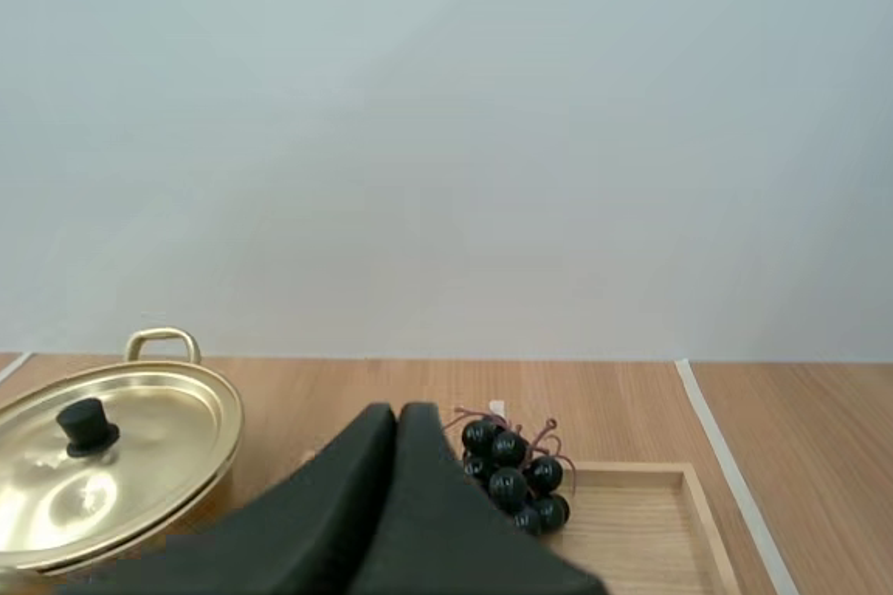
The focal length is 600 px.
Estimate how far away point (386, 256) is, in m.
0.50
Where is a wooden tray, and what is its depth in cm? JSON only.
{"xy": [641, 529], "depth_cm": 36.2}
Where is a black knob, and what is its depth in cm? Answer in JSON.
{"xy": [82, 420], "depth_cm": 33.0}
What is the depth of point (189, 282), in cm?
52.5
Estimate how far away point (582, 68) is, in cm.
42.5
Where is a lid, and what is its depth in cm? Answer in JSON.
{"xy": [96, 456], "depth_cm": 33.5}
